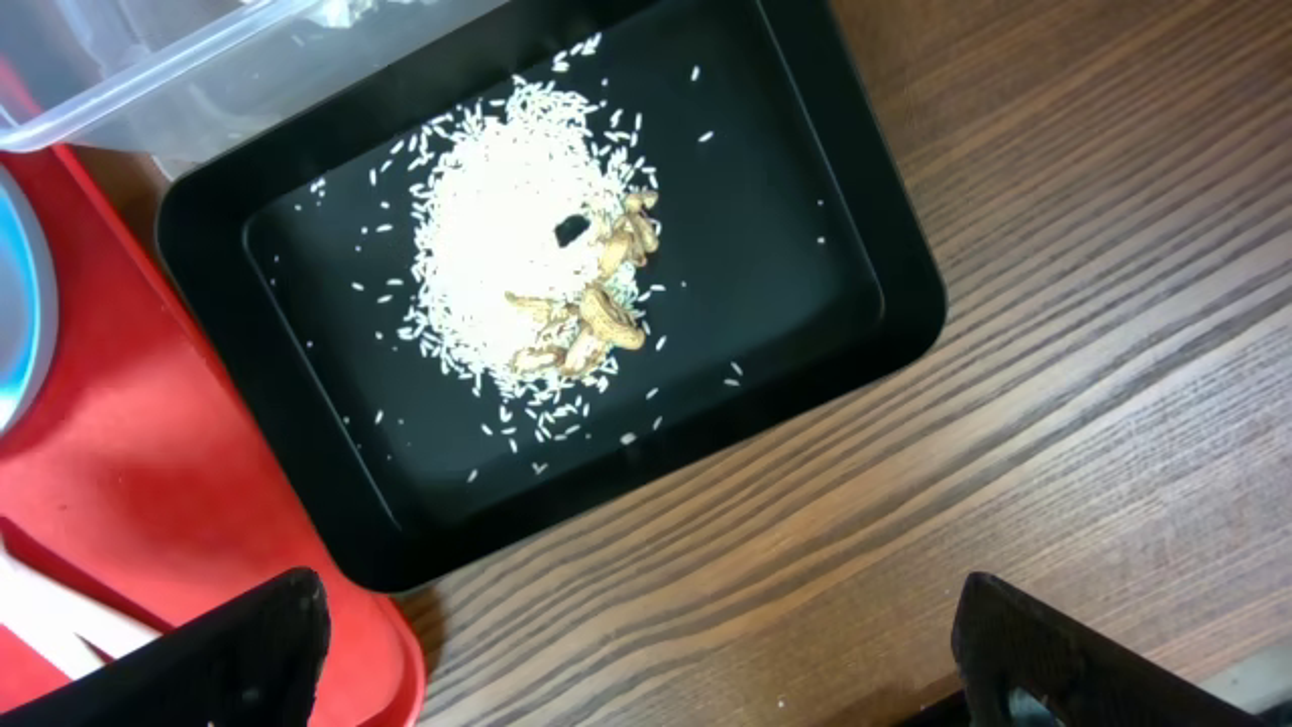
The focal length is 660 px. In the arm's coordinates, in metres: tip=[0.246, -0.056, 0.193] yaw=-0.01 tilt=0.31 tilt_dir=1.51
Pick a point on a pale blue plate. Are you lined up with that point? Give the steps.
Pale blue plate: at (29, 293)
Spot straight below the gripper: (634, 385)
Error right in the image ≈ -0.262 m
Error up in the image ≈ 0.040 m
Image right, in the arm's axes = (cos(yaw), sin(yaw)) = (cos(-0.01), sin(-0.01)) = (1.000, -0.010)
Image up, in the arm's axes = (-sin(yaw), cos(yaw)) = (0.010, 1.000)
Move = error right × image right + error up × image up = -0.262 × (1.000, -0.010) + 0.040 × (0.010, 1.000) = (-0.262, 0.043) m
New position = tip + move = (0.246, -0.056) + (-0.262, 0.043) = (-0.016, -0.013) m
Length of the move = √((-0.262)² + 0.043²) = 0.266 m
Lined up (within 0.02 m)? 0.266 ≥ 0.02, so no
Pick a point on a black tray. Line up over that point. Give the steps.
Black tray: at (796, 305)
Spot straight below the gripper: (634, 385)
Error right in the image ≈ 0.071 m
Error up in the image ≈ 0.037 m
Image right, in the arm's axes = (cos(yaw), sin(yaw)) = (cos(-0.01), sin(-0.01)) = (1.000, -0.010)
Image up, in the arm's axes = (-sin(yaw), cos(yaw)) = (0.010, 1.000)
Move = error right × image right + error up × image up = 0.071 × (1.000, -0.010) + 0.037 × (0.010, 1.000) = (0.071, 0.036) m
New position = tip + move = (0.246, -0.056) + (0.071, 0.036) = (0.317, -0.020) m
Length of the move = √(0.071² + 0.036²) = 0.080 m
Lined up to begin with (within 0.02 m)? 0.080 ≥ 0.02, so no
